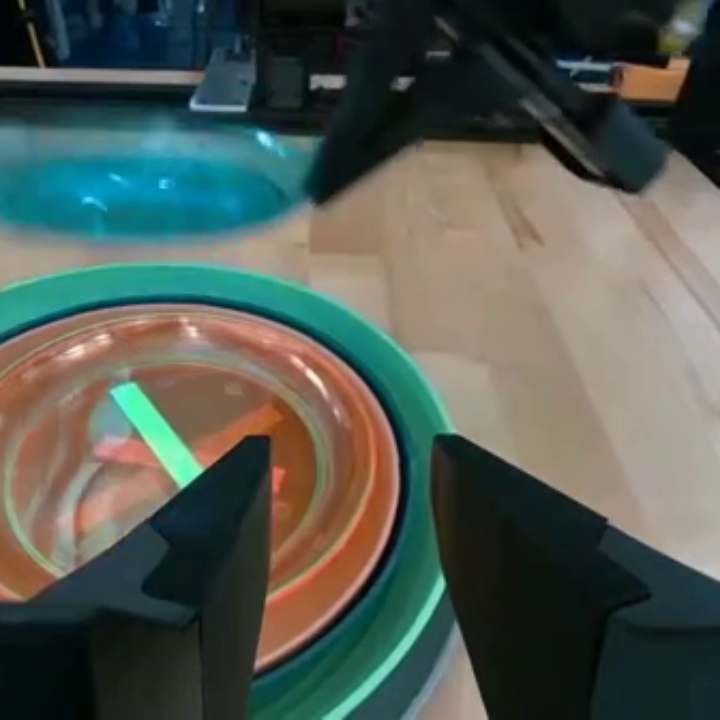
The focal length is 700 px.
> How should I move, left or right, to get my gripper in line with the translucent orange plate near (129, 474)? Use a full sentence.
The translucent orange plate near (129, 474) lies to the gripper's left.
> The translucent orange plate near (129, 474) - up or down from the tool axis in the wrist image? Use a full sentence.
To be aimed dead at the translucent orange plate near (129, 474), I should move in my camera view down.
